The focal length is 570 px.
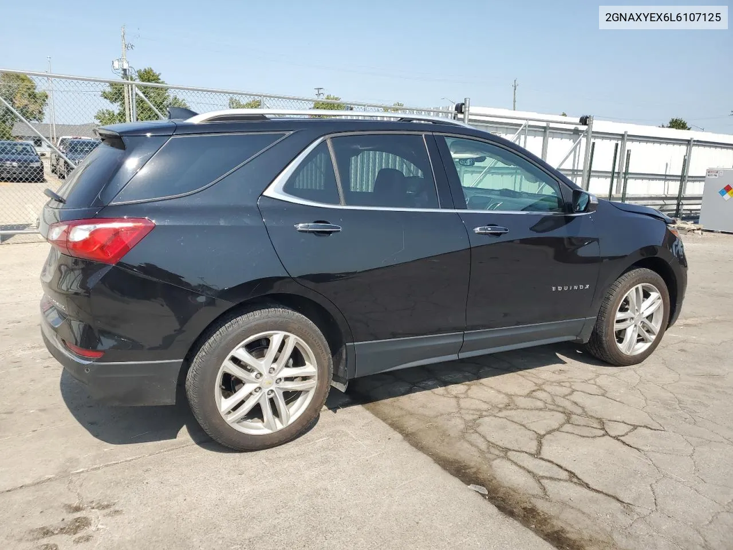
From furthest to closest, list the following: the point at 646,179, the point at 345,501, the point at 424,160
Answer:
the point at 646,179
the point at 424,160
the point at 345,501

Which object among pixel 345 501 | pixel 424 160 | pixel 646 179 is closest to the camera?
pixel 345 501

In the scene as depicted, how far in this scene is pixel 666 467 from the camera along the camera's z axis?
306 centimetres

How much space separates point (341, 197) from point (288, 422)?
130 centimetres

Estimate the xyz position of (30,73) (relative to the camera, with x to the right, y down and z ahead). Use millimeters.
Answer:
(-4442, -2657, 7535)

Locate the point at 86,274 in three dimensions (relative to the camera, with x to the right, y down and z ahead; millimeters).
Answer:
(-1318, -4, 2689)

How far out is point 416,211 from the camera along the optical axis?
3.47 meters

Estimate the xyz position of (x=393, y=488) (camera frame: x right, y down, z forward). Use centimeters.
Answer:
(13, 106, 282)

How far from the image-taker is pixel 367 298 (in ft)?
10.8

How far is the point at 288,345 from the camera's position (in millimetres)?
3076

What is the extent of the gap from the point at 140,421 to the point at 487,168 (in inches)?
118

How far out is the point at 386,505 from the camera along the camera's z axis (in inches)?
106

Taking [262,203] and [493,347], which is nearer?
[262,203]

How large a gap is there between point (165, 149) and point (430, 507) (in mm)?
2189

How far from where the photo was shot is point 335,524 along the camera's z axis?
2541 millimetres

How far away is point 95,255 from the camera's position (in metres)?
2.69

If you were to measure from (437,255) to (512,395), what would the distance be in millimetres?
1248

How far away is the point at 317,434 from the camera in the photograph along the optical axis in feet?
11.1

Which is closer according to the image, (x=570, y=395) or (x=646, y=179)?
(x=570, y=395)

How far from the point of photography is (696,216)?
1764cm

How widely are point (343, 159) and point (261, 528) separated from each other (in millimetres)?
2003

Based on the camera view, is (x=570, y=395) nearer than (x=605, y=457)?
No

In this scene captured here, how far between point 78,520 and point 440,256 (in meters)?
2.30
